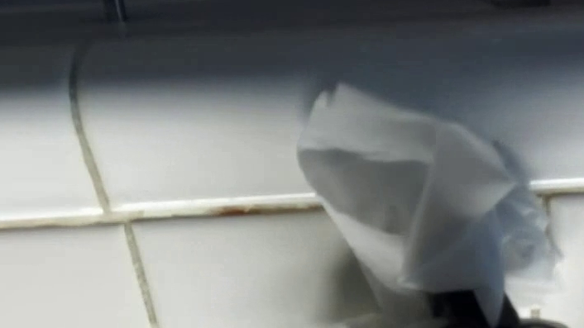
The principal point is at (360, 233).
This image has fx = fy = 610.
Report the vector from the camera to the crumpled white wad as three numbers in centimeters, with axes x right, y down, z forward. Answer: (1.1, -0.7, 14.7)
